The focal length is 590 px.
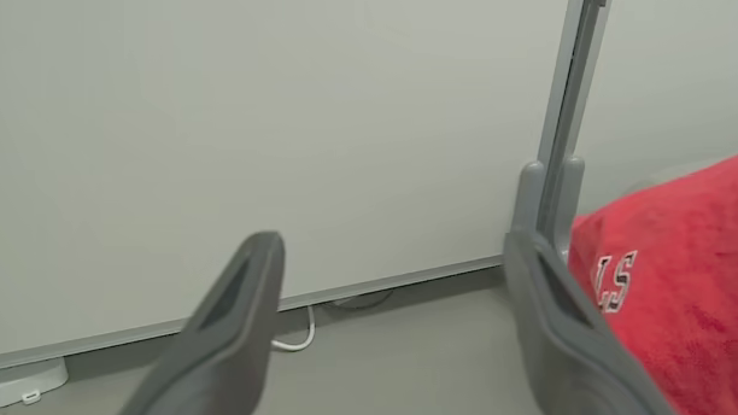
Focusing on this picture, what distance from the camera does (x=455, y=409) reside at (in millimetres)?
756

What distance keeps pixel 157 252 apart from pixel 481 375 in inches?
17.95

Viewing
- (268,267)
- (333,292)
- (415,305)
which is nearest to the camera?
(268,267)

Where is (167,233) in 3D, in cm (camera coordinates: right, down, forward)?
(-23.6, 3.1, 71.5)

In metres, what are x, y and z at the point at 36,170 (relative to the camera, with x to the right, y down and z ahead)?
(-0.341, -0.038, 0.629)

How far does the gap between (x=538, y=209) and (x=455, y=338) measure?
0.806ft

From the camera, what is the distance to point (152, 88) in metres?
0.634

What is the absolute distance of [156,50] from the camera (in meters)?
0.617

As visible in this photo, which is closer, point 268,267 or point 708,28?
point 268,267

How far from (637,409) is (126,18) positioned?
63.0 cm

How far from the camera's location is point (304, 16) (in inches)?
25.76

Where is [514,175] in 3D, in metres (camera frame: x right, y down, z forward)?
(0.220, -0.048, 0.872)

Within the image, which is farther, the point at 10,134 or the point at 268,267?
the point at 10,134

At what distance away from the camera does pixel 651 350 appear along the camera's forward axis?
0.164 m

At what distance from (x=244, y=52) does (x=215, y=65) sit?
34 millimetres

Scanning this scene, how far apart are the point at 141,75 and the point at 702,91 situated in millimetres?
833

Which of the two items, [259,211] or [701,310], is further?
[259,211]

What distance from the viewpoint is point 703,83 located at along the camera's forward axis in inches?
35.83

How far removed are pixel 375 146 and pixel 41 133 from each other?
370 millimetres

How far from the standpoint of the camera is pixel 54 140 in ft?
2.043

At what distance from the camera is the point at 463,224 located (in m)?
0.879

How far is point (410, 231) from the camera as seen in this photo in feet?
2.781

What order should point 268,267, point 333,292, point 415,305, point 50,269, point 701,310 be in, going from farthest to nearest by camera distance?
1. point 415,305
2. point 333,292
3. point 50,269
4. point 701,310
5. point 268,267
